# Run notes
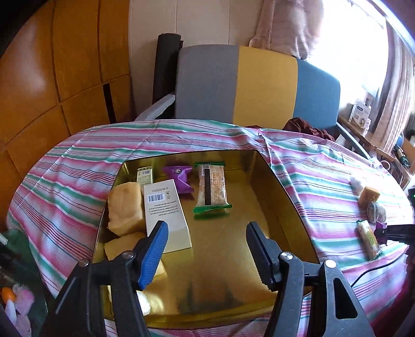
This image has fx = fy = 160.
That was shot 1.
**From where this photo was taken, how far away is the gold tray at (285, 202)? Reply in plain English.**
The estimated depth of the gold tray at (285, 202) from the camera is 22.8 cm.

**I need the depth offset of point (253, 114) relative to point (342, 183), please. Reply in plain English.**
Seen from the camera, point (253, 114) lies further off than point (342, 183) by about 55.2 cm.

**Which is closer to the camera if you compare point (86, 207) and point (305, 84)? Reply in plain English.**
In this photo, of point (86, 207) and point (305, 84), the one closer to the camera is point (86, 207).

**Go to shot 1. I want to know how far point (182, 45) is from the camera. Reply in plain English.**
The camera sees point (182, 45) at a depth of 83.2 cm.

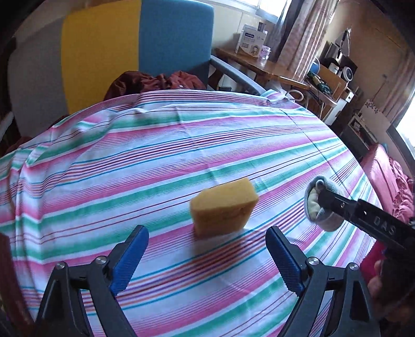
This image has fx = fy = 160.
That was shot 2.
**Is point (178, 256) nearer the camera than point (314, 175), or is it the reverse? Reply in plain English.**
Of point (178, 256) and point (314, 175), the camera is closer to point (178, 256).

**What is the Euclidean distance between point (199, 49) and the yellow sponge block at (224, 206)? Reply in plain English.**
The distance of point (199, 49) from the yellow sponge block at (224, 206) is about 83.0 cm.

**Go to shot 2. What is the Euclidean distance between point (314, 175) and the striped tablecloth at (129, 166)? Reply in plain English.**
Measured in 3D, the distance from point (314, 175) to the striped tablecloth at (129, 166) is 36.1 cm.

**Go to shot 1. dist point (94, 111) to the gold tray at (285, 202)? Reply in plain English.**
As the crow flies, point (94, 111) to the gold tray at (285, 202) is 111.6 cm.

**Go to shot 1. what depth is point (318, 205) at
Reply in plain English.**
Point (318, 205) has a depth from the camera of 27.5 cm.

